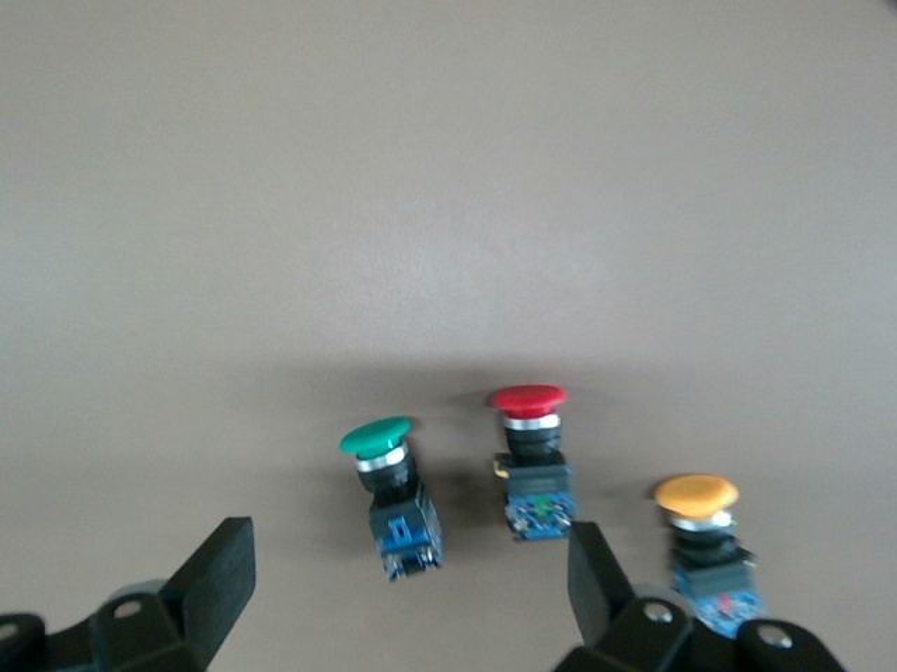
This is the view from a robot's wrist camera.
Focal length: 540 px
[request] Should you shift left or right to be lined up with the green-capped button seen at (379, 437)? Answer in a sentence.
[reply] To bring the tool in line with the green-capped button seen at (379, 437), nudge it left.
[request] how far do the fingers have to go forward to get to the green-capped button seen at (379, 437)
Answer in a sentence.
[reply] In the gripper's forward direction, the gap from the tips to the green-capped button seen at (379, 437) measures 0.11 metres.
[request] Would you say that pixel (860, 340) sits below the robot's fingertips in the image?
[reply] No.
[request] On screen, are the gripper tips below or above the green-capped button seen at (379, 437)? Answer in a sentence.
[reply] The gripper tips appear below the green-capped button seen at (379, 437) in the picture.
